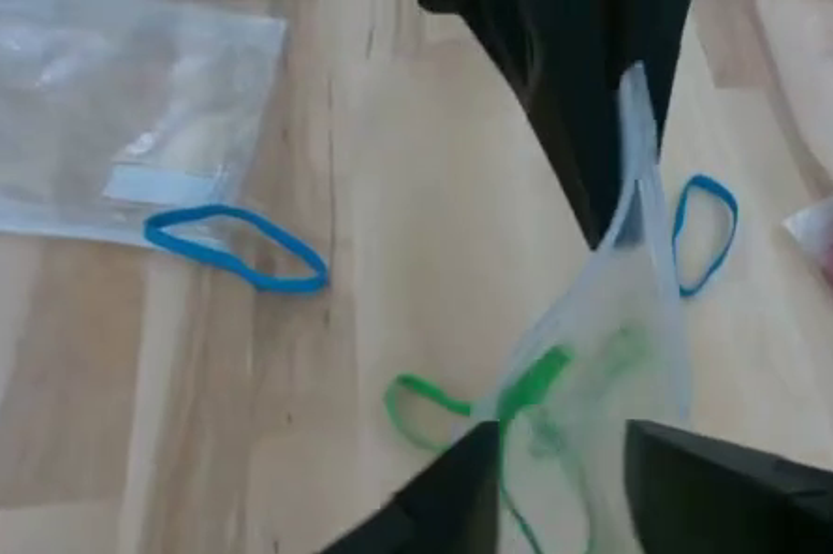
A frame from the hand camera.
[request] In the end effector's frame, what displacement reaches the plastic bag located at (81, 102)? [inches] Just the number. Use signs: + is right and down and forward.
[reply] (-8.4, -2.5, 8.5)
